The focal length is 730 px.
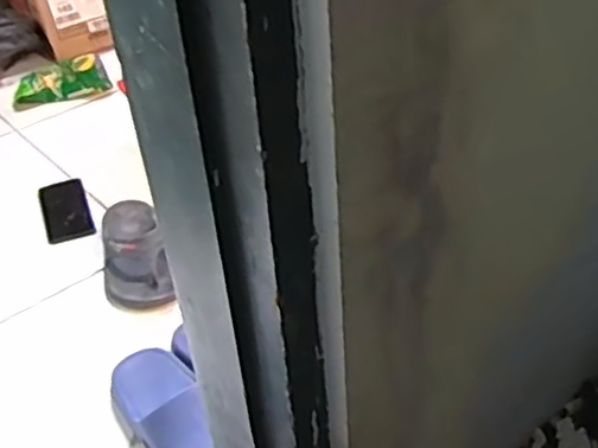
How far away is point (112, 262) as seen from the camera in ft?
3.95

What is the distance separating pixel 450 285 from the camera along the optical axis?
53.8cm

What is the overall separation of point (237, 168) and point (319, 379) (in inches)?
7.43

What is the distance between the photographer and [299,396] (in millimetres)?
514

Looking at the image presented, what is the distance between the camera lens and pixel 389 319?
503 millimetres

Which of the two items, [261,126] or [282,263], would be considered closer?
[261,126]

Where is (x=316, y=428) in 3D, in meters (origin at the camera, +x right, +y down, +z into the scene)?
(0.013, 0.156, 0.552)

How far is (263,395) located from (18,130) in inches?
48.74

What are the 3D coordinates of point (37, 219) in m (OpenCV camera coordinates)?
(-0.457, -0.005, 1.356)

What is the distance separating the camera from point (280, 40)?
13.95 inches

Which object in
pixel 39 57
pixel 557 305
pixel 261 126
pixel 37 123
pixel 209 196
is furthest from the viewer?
pixel 39 57

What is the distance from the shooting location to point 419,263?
19.50 inches

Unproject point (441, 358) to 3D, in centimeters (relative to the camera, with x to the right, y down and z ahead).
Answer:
(12.5, 11.8, 62.8)

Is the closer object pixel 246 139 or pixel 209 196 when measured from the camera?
pixel 246 139

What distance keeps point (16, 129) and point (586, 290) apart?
1223 millimetres

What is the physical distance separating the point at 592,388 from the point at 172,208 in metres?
0.65

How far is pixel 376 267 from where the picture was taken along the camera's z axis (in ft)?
1.52

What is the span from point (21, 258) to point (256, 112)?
1.03 metres

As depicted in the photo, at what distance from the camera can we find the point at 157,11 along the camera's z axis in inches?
14.64

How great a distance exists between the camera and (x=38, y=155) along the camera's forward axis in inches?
59.79

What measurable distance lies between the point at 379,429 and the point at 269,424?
0.09 meters

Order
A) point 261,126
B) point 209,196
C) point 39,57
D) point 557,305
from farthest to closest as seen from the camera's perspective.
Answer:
point 39,57, point 557,305, point 209,196, point 261,126

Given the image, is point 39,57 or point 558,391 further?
point 39,57
